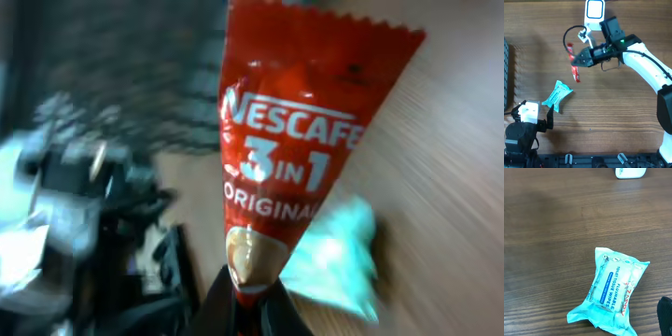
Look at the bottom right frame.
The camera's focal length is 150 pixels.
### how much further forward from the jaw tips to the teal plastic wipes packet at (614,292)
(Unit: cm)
7 cm

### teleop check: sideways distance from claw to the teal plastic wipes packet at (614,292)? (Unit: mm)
Right by 41 mm

